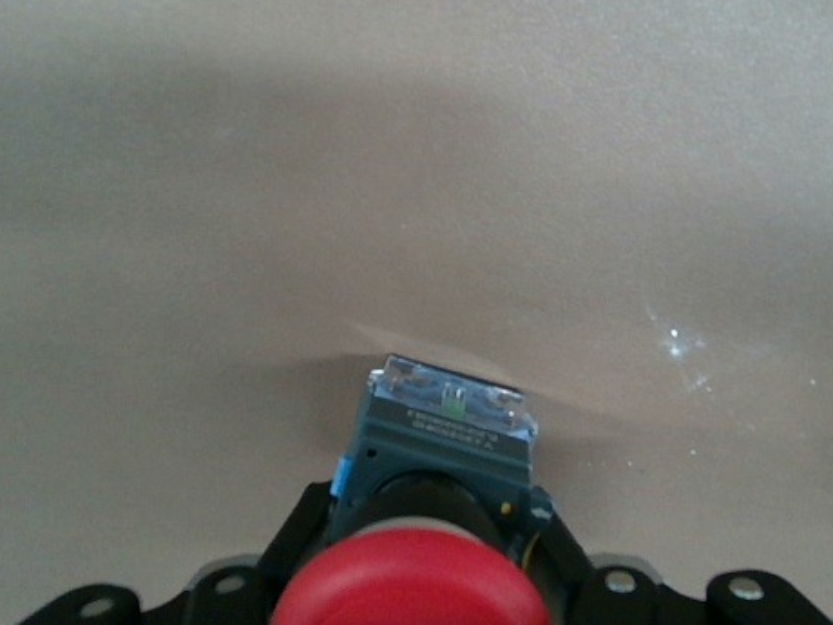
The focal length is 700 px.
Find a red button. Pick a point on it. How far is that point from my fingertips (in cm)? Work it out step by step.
Where the fingertips would meet: pixel (428, 521), depth ≈ 16.4 cm
Red button: pixel (406, 609), depth ≈ 9.0 cm
Ahead = object depth - fingertip depth = 9.0 - 16.4 = -7.4 cm
Right of the fingertips ≈ 0.2 cm
Down from the fingertips ≈ -1.7 cm
Total distance = √(ahead² + right² + down²) = √((-7.4)² + 0.2² + (-1.7)²) = 7.6 cm
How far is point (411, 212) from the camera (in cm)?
15.1
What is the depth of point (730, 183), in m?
0.154
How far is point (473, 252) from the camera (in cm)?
15.4
